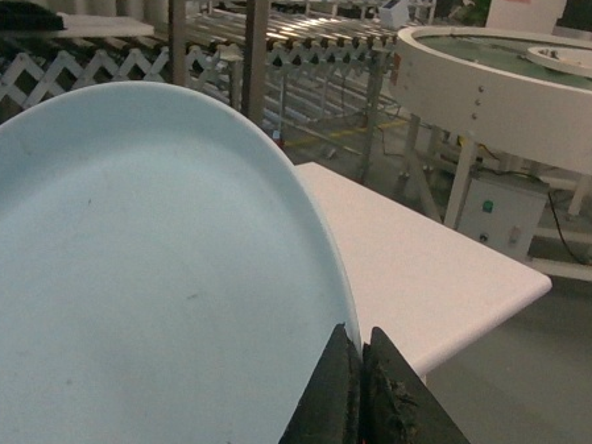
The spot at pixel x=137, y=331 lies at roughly 15 cm from the camera.
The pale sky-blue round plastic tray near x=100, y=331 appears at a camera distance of 15 cm.
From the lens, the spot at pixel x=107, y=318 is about 15 cm away.
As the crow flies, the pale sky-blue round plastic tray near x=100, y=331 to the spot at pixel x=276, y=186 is 7 cm.
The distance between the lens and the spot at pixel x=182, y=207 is 15 cm.
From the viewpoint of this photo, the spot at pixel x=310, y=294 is 12 cm away.
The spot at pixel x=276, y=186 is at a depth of 13 cm.
